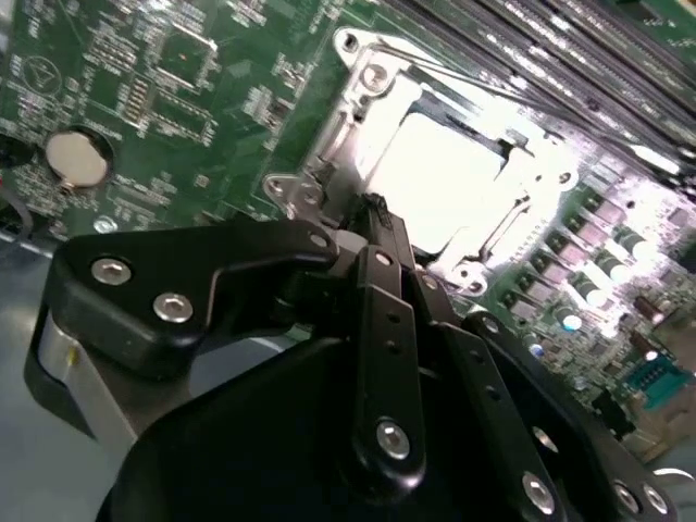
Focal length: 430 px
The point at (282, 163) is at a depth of 16.0 centimeters.
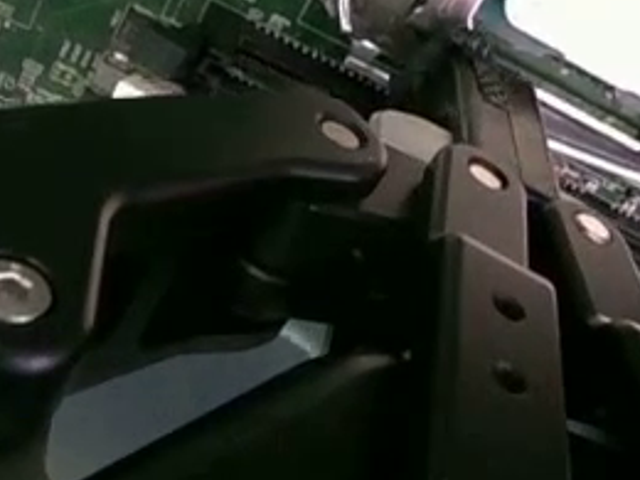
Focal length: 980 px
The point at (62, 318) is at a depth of 7.6 centimeters.
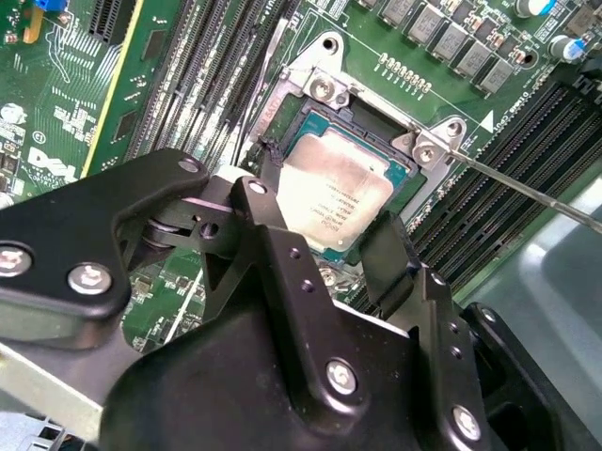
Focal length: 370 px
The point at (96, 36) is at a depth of 12.0 centimeters.
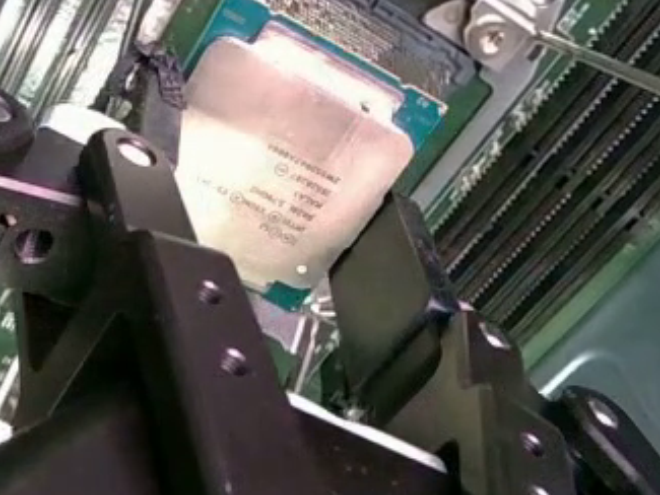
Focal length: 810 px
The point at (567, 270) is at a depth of 20.0 centimeters.
